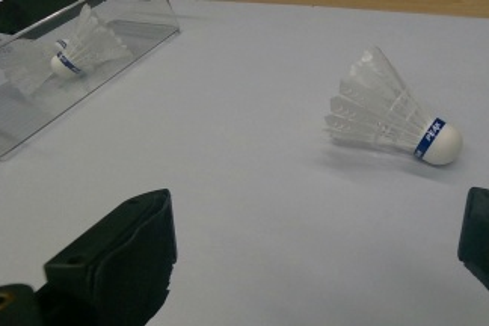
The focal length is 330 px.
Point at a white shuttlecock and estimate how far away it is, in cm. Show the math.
Position in the image: (95, 47)
Opposite edges: (59, 75), (108, 29)
Size in the image = sqrt((108 - 59)^2 + (75 - 29)^2) = 67 px
Real size ≈ 7.7 cm
Depth = focal length * real size / size in the image = 330 * 7.7 / 67 = 37.9 cm
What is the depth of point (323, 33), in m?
0.347
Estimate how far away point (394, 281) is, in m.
0.165
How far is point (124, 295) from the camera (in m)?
0.067
